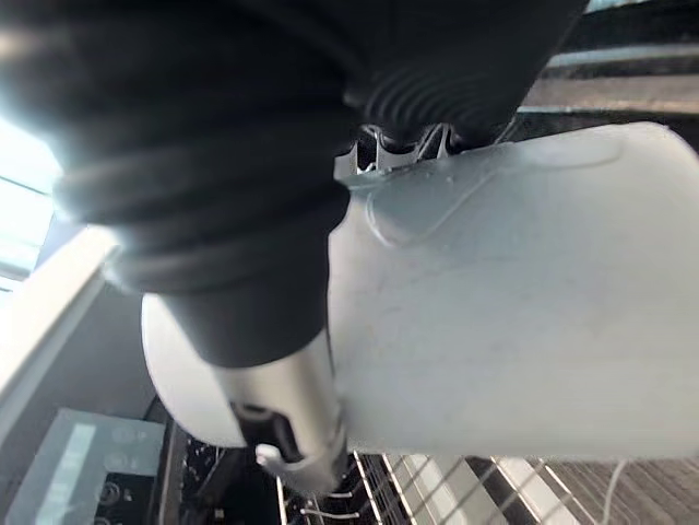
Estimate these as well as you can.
distance camera the point at column 412, row 430
=> 3.3 inches
How far away does the point at column 568, row 393 sit from the point where this was shot?
=> 2.8 inches
Tell me the distance between the camera and the point at column 630, row 339.
=> 2.7 inches
The point at column 513, row 343 — depth?
=> 2.9 inches
Is the point at column 300, row 364 out past 1 inch from the camera?
=> Yes
Estimate the camera's range to the point at column 538, row 307.
=> 2.8 inches
Depth reading at the point at column 664, row 248?
=> 2.6 inches
